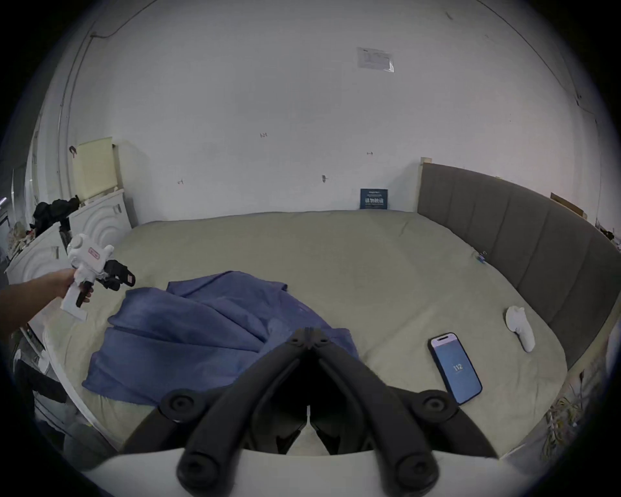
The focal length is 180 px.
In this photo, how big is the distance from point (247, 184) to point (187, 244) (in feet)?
1.756

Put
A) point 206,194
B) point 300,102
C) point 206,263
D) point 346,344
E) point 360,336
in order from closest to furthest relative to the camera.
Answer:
1. point 346,344
2. point 360,336
3. point 206,263
4. point 300,102
5. point 206,194

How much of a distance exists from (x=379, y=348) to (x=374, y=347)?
0.011 m

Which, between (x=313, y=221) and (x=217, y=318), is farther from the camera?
(x=313, y=221)

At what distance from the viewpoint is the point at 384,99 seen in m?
0.791

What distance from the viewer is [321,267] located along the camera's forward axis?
532mm

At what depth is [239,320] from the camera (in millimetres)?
324

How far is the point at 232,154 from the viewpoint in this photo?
0.962 metres

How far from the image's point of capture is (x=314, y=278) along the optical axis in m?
0.485

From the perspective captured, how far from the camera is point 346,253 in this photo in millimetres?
596

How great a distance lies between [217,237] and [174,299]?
0.509m

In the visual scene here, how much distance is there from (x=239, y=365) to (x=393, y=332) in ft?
0.943

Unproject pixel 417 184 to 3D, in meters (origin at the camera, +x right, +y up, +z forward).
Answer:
(0.687, 0.415, 1.016)

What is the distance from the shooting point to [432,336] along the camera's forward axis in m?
0.293

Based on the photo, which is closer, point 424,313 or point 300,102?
point 424,313

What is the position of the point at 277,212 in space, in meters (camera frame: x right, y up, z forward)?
(-0.192, 0.213, 1.059)

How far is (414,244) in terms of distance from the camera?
0.610 meters

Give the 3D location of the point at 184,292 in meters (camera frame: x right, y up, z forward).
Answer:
(-0.322, -0.110, 0.389)

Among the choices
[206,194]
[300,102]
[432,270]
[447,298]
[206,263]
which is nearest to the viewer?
[447,298]

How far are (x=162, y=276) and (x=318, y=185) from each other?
0.921 meters

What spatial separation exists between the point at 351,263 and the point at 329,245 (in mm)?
134

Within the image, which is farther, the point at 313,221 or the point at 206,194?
the point at 206,194

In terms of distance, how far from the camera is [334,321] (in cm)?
35.8
